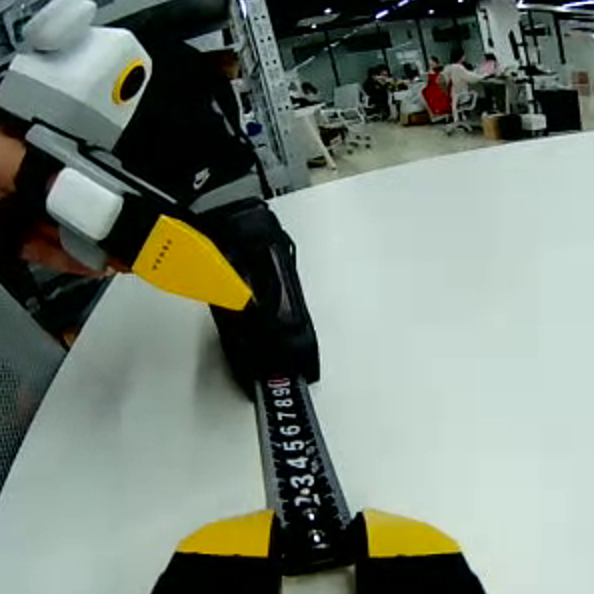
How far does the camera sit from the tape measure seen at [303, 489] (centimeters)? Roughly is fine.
13 cm
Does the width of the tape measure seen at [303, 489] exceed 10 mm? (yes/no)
yes
